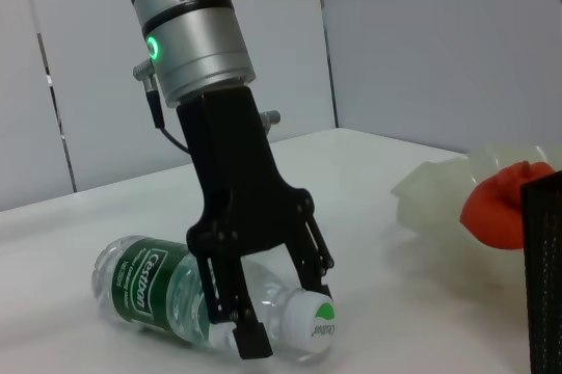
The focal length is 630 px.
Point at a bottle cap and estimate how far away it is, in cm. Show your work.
Pixel: (309, 317)
Opposite edges: (302, 349), (316, 293)
Size in the image = √((316 - 302)² + (349 - 293)²) = 58 px
Real size ≈ 3.2 cm
Depth = focal length · real size / size in the image = 630 · 3.2 / 58 = 34.8 cm
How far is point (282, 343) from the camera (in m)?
0.364
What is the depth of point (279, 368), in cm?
37.3
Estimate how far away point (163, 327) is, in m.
0.405
